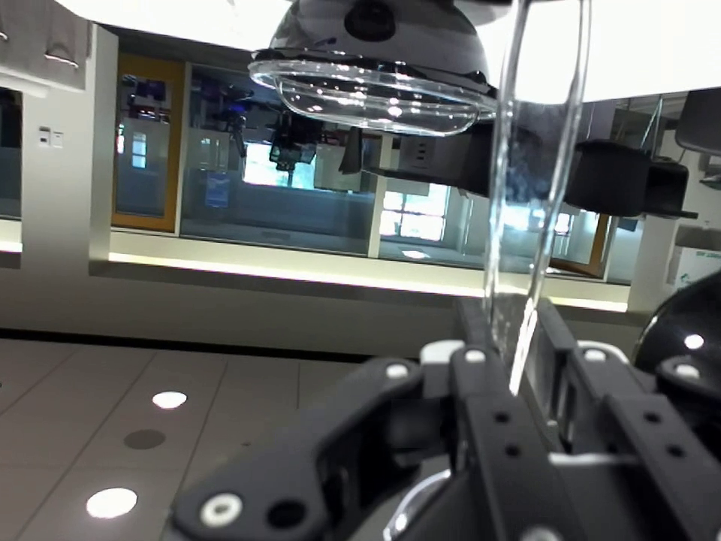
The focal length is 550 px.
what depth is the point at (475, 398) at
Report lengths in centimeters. roughly 10.2 centimeters
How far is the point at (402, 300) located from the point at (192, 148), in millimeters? roughly 2903 millimeters
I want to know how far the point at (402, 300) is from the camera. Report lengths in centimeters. roughly 502.8 centimeters
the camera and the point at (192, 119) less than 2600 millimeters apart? no
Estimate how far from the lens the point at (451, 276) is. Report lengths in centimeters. roughly 596.9 centimeters
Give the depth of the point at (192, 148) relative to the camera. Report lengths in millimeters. roughly 6087 millimeters
